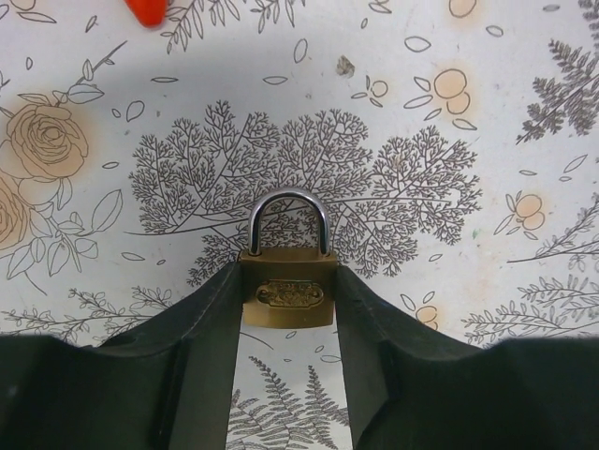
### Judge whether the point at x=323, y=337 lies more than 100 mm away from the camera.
yep

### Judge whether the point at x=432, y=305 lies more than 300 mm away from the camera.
nope

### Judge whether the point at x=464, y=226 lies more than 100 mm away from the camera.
yep

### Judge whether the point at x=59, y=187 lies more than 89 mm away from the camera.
yep

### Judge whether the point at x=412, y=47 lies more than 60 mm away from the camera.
yep

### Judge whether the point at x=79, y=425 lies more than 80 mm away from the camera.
nope

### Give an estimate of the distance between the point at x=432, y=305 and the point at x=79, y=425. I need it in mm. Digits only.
150

